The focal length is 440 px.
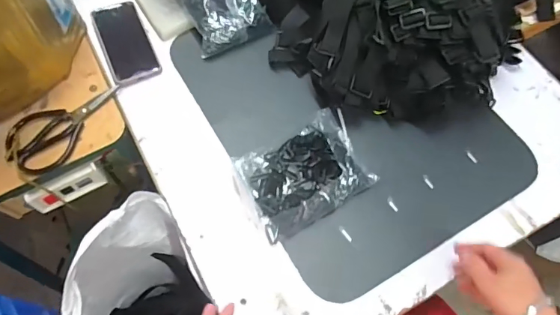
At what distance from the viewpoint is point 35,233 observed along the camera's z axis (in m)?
1.288

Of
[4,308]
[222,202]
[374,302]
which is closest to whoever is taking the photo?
[374,302]

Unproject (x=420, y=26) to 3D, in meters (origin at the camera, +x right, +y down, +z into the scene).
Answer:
(0.186, -0.173, 0.583)

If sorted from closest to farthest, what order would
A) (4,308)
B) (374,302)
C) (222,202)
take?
(374,302), (222,202), (4,308)

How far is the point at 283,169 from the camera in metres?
0.627

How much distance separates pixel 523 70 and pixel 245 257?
1.668ft

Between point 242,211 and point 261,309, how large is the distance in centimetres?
12.9

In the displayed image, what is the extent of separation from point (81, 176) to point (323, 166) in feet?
1.180

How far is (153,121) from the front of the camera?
0.675 metres

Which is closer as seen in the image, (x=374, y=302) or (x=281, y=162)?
(x=374, y=302)

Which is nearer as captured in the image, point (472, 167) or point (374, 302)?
point (374, 302)

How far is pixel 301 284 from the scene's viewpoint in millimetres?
565

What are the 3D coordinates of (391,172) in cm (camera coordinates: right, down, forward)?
(15.8, 2.2, 62.5)

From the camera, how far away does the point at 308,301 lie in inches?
21.85

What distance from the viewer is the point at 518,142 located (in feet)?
2.080

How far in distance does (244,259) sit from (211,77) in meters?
0.301

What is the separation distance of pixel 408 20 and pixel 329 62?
117mm

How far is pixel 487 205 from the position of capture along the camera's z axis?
606 millimetres

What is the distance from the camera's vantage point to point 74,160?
642 millimetres

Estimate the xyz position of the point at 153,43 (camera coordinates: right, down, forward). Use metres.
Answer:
(-0.210, -0.190, 0.734)

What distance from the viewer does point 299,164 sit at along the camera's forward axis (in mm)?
627

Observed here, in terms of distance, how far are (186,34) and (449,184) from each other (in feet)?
1.570
